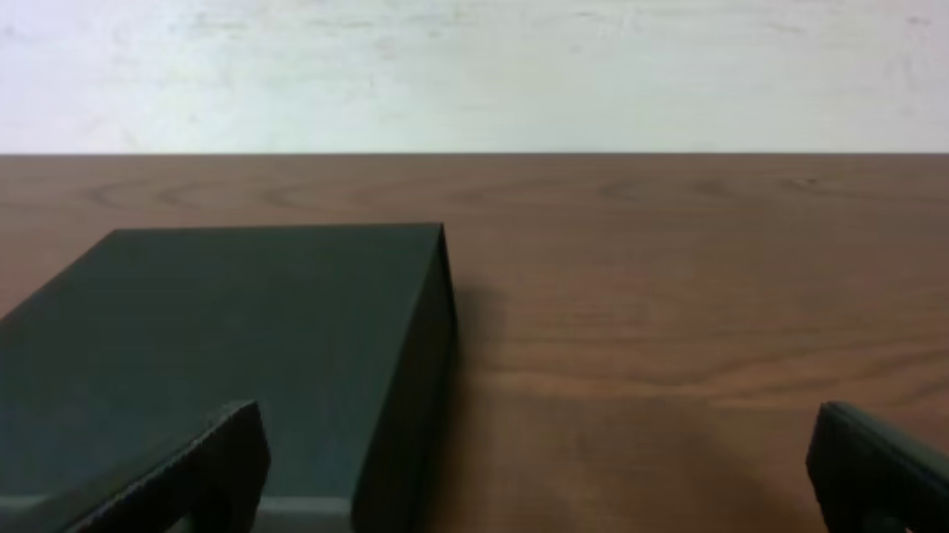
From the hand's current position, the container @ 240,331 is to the left.
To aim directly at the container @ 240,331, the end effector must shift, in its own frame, down.
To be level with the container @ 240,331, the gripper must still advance 5.7 inches.
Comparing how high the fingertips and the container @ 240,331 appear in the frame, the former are lower.
